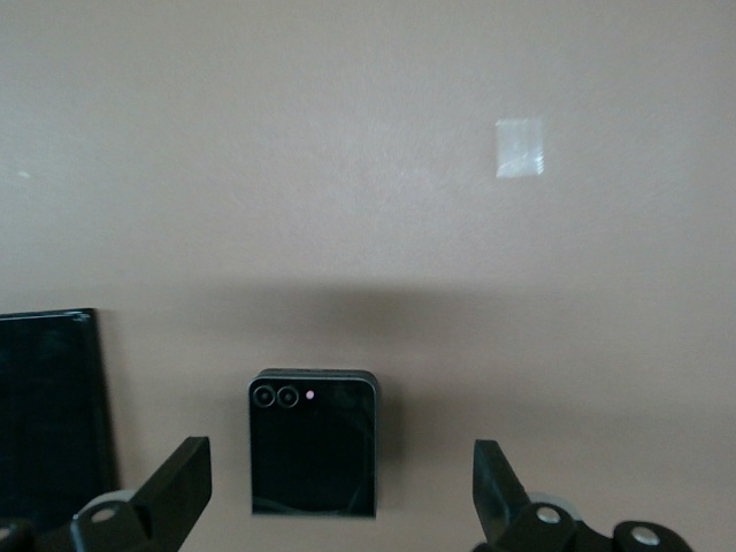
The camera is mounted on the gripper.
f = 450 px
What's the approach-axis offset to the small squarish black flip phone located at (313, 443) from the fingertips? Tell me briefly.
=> Approximately 3.0 in.
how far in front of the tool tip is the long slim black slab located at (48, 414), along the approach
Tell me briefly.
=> Around 3.8 in to go.
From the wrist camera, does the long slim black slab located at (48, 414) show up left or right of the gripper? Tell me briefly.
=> Left, as far as I can tell.
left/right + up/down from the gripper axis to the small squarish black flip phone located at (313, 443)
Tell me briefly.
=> You'd move 0.9 in to the left and 1.3 in down.
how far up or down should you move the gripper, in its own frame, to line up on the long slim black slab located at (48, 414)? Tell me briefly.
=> You'd move 1.0 in down.
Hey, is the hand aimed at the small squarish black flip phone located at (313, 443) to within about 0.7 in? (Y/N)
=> N.
